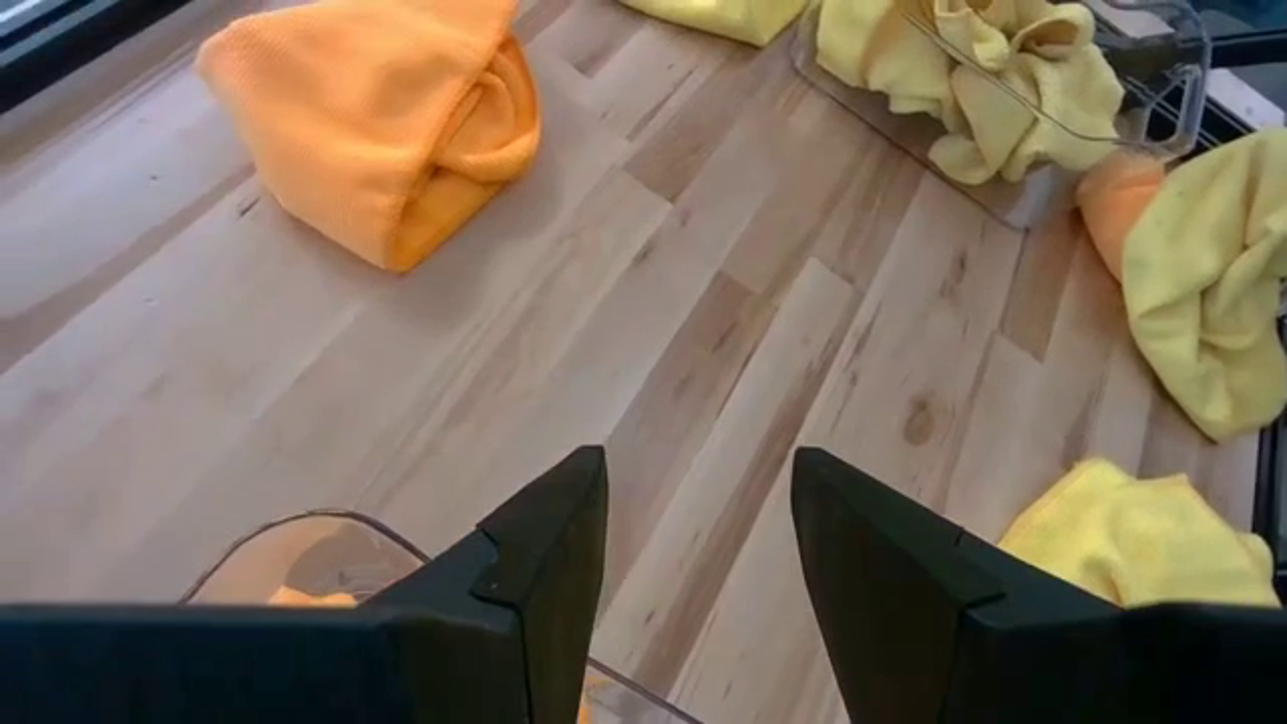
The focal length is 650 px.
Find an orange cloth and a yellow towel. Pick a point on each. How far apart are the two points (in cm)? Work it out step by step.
Orange cloth: pixel (1119, 184), depth ≈ 47.9 cm
Yellow towel: pixel (1203, 254), depth ≈ 42.7 cm
Gap in the image plane ≈ 6.4 cm
Depth gap = 47.9 − 42.7 = 5.2 cm
Straight-line distance = √(gap in the image plane² + depth gap²) = √(6.4² + 5.2²) = 8.2 cm
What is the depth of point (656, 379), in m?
0.35
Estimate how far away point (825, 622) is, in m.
0.09
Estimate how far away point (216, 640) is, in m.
0.03
